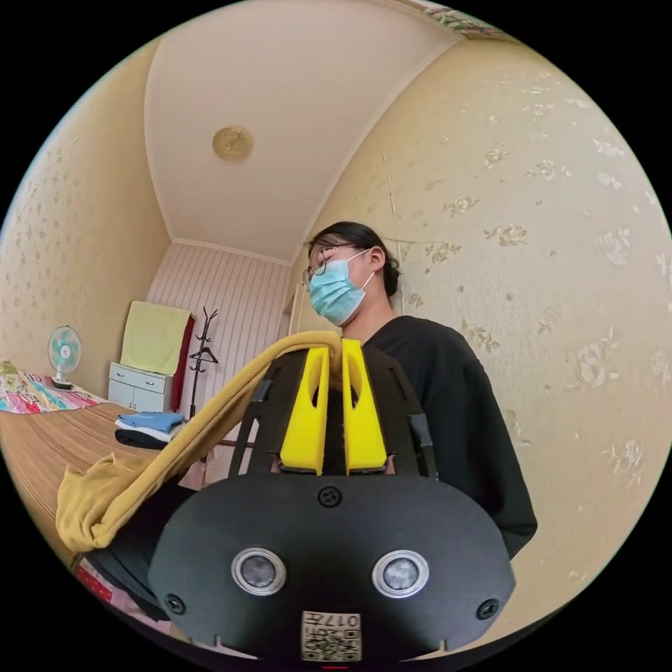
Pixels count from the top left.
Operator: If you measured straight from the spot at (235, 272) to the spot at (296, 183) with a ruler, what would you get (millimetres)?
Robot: Approx. 2116 millimetres.
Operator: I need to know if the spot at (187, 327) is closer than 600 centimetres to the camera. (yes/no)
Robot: Yes.
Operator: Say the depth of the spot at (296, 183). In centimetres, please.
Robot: Approx. 206.2 centimetres.
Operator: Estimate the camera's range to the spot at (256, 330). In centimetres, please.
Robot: Approx. 350.7 centimetres.
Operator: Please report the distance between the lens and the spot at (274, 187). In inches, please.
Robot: Approx. 83.3 inches.
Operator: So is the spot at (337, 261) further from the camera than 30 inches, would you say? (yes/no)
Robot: No.
